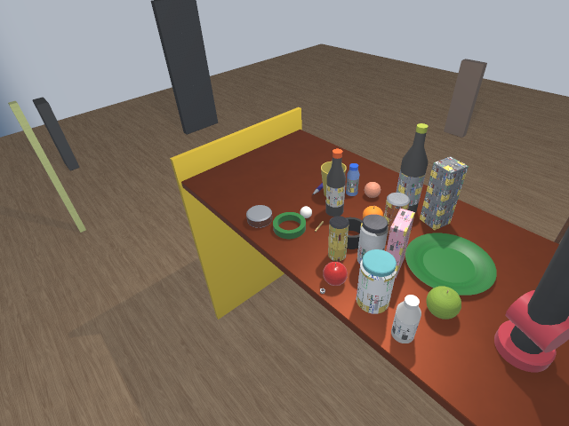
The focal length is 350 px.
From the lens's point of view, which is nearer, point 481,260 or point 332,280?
point 332,280

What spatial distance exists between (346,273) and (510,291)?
424 millimetres

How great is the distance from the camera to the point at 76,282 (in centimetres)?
223.8

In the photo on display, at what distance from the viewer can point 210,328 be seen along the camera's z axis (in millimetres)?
1926

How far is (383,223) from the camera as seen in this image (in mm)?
915

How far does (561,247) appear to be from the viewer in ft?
1.91

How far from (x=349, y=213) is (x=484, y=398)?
633 millimetres

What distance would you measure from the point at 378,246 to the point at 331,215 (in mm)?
276

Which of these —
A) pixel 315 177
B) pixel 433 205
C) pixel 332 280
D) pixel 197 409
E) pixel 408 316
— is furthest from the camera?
pixel 197 409

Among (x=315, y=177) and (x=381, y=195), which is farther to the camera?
(x=315, y=177)

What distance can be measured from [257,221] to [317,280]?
0.29m

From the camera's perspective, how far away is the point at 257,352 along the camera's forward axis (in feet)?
5.91

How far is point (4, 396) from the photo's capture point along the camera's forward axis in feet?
5.55

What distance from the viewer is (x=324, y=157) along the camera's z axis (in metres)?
1.48

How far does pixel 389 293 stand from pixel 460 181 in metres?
0.42

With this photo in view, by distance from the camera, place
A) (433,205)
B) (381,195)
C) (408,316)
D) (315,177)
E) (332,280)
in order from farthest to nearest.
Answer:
(315,177), (381,195), (433,205), (332,280), (408,316)

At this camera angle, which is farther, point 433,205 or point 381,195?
point 381,195

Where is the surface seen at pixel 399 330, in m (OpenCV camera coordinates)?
(0.259, 0.265, 0.788)

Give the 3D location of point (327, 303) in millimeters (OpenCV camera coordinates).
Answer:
(112, 234, 908)

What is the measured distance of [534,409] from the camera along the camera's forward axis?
68.7 cm

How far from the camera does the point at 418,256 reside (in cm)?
100.7

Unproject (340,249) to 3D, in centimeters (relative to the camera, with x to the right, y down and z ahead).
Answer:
(15.8, 10.4, 98.4)

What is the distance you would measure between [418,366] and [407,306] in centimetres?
14.0
